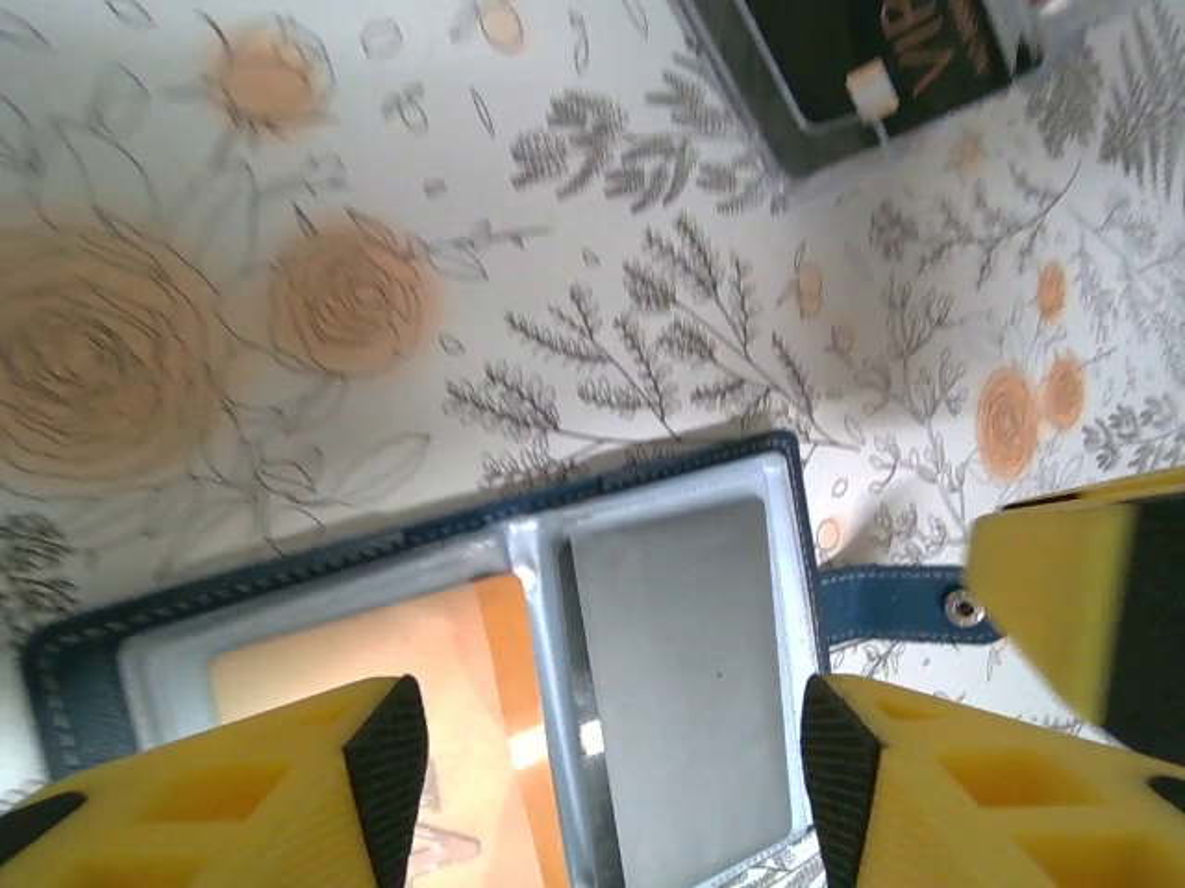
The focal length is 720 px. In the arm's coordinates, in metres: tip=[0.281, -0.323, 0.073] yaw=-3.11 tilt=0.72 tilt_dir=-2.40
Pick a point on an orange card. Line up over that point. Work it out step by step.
Orange card: pixel (371, 657)
Where the gripper would land: (474, 634)
Error right in the image ≈ -0.018 m
Error up in the image ≈ -0.001 m
Image right, in the arm's axes = (cos(yaw), sin(yaw)) = (cos(-3.11), sin(-3.11)) = (-1.000, -0.032)
Image up, in the arm's axes = (-sin(yaw), cos(yaw)) = (0.032, -1.000)
Move = error right × image right + error up × image up = -0.018 × (-1.000, -0.032) + (-0.001) × (0.032, -1.000) = (0.018, 0.002) m
Goal = tip + move = (0.281, -0.323) + (0.018, 0.002) = (0.299, -0.321) m
Length of the move = √(0.018² + 0.002²) = 0.018 m
Already lined up (within 0.02 m)? 0.018 < 0.02, so yes
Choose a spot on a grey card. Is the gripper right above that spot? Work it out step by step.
Grey card: pixel (686, 648)
Where the gripper would land: (474, 634)
Error right in the image ≈ 0.052 m
Error up in the image ≈ -0.013 m
Image right, in the arm's axes = (cos(yaw), sin(yaw)) = (cos(-3.11), sin(-3.11)) = (-1.000, -0.032)
Image up, in the arm's axes = (-sin(yaw), cos(yaw)) = (0.032, -1.000)
Move = error right × image right + error up × image up = 0.052 × (-1.000, -0.032) + (-0.013) × (0.032, -1.000) = (-0.052, 0.011) m
Goal = tip + move = (0.281, -0.323) + (-0.052, 0.011) = (0.229, -0.312) m
Length of the move = √((-0.052)² + 0.011²) = 0.053 m
Lined up (within 0.02 m)? 0.053 ≥ 0.02, so no
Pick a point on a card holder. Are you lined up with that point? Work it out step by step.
Card holder: pixel (376, 544)
Where the gripper would land: (474, 634)
Error right in the image ≈ -0.014 m
Error up in the image ≈ 0.016 m
Image right, in the arm's axes = (cos(yaw), sin(yaw)) = (cos(-3.11), sin(-3.11)) = (-1.000, -0.032)
Image up, in the arm's axes = (-sin(yaw), cos(yaw)) = (0.032, -1.000)
Move = error right × image right + error up × image up = -0.014 × (-1.000, -0.032) + 0.016 × (0.032, -1.000) = (0.015, -0.016) m
Goal = tip + move = (0.281, -0.323) + (0.015, -0.016) = (0.296, -0.339) m
Length of the move = √(0.015² + (-0.016)²) = 0.022 m
Lined up (within 0.02 m)? 0.022 ≥ 0.02, so no
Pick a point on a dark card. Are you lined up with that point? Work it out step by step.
Dark card: pixel (871, 56)
Where the gripper would land: (474, 634)
Error right in the image ≈ 0.083 m
Error up in the image ≈ 0.116 m
Image right, in the arm's axes = (cos(yaw), sin(yaw)) = (cos(-3.11), sin(-3.11)) = (-1.000, -0.032)
Image up, in the arm's axes = (-sin(yaw), cos(yaw)) = (0.032, -1.000)
Move = error right × image right + error up × image up = 0.083 × (-1.000, -0.032) + 0.116 × (0.032, -1.000) = (-0.079, -0.119) m
Goal = tip + move = (0.281, -0.323) + (-0.079, -0.119) = (0.202, -0.442) m
Length of the move = √((-0.079)² + (-0.119)²) = 0.143 m
Lined up (within 0.02 m)? 0.143 ≥ 0.02, so no
